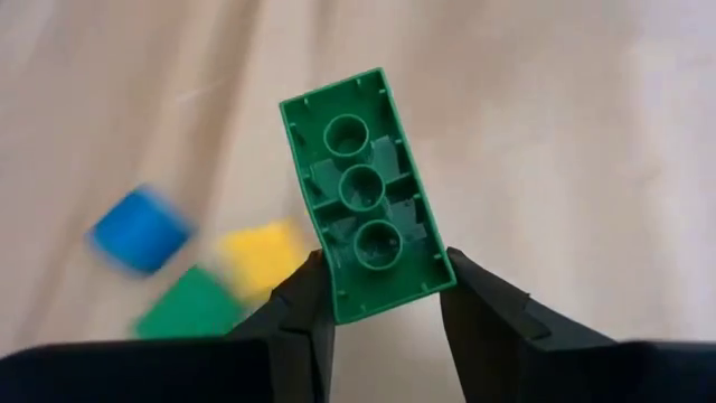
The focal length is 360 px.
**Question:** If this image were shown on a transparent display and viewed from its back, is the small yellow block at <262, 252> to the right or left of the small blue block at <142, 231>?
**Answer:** left

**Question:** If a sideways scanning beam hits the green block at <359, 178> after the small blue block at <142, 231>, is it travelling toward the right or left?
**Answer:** right

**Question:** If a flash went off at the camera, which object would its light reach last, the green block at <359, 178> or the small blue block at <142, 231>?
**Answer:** the small blue block

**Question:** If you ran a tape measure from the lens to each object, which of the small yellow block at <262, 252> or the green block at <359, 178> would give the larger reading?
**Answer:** the small yellow block

